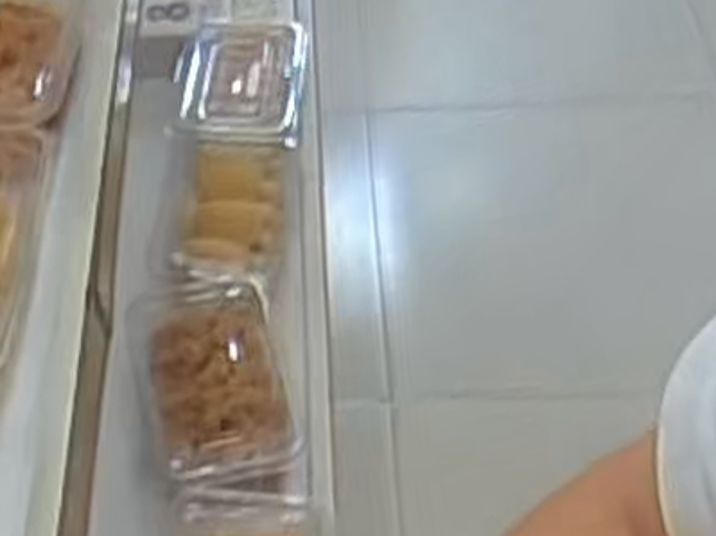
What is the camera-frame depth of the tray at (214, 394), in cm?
128.0
